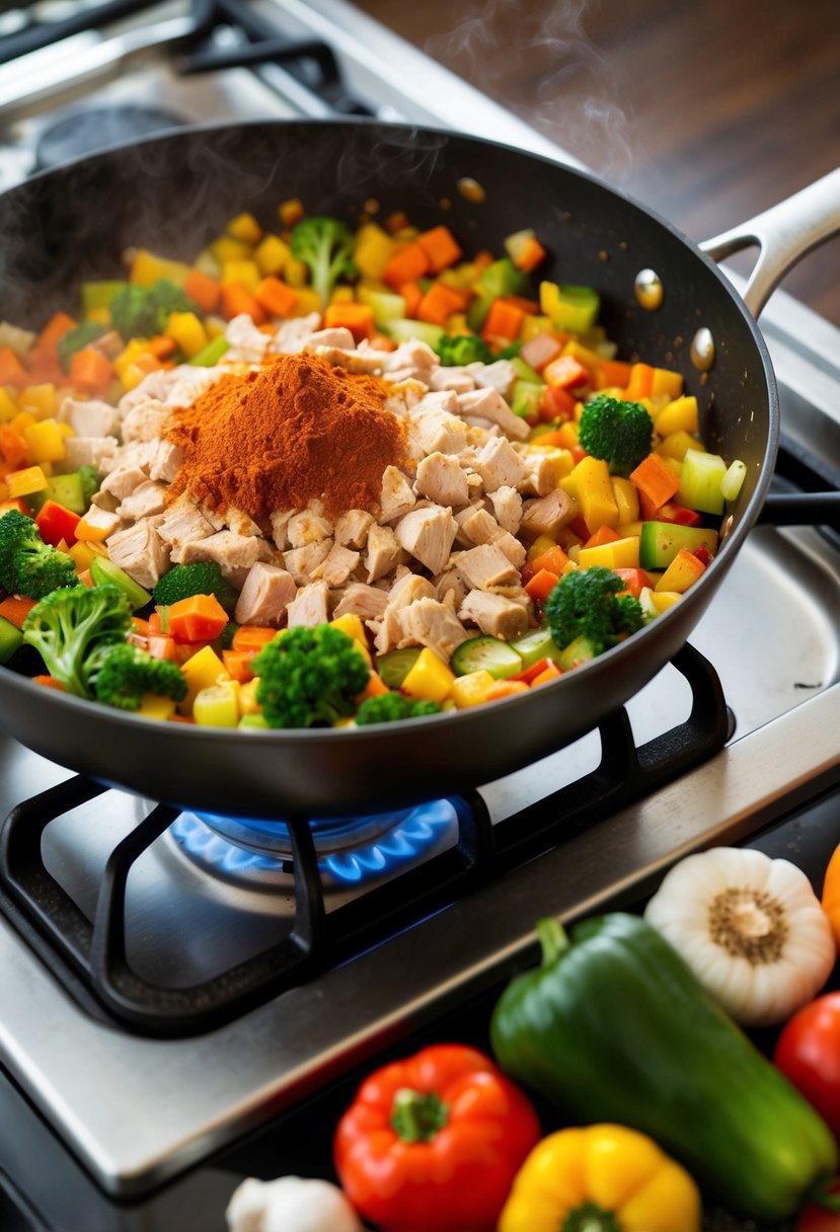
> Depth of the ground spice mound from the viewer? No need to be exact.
Close to 721 mm.
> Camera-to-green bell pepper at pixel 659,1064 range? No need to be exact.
It's roughly 583 mm from the lens.
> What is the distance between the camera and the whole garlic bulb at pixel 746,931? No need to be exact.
Its depth is about 626 mm.
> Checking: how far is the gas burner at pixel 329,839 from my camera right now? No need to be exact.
Looks like 699 mm.
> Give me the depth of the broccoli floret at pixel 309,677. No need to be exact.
Somewhere near 638 mm.
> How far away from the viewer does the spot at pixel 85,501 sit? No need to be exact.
The camera is 786 mm from the spot at pixel 85,501.
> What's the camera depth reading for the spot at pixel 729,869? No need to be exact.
641 mm or so.
